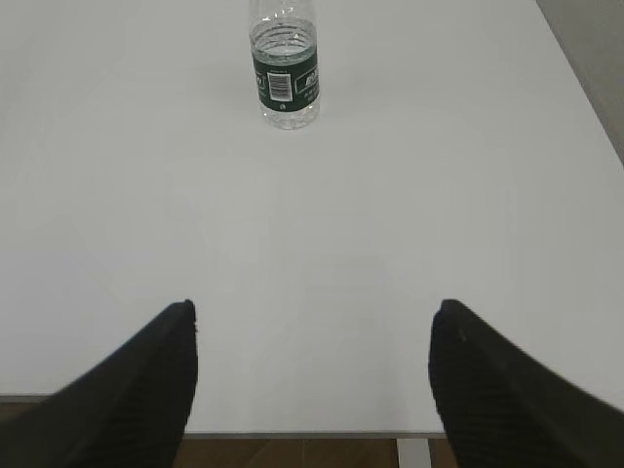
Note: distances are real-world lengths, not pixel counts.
Point <23, 59> lies at a distance from point <420, 34> of about 0.46m.
From the camera's viewpoint, the closer of point <513, 149> and point <23, 59> is point <513, 149>.
The vector from point <513, 149> to point <514, 102> has a length of 0.07m.
The depth at point <160, 49> is 0.56m.
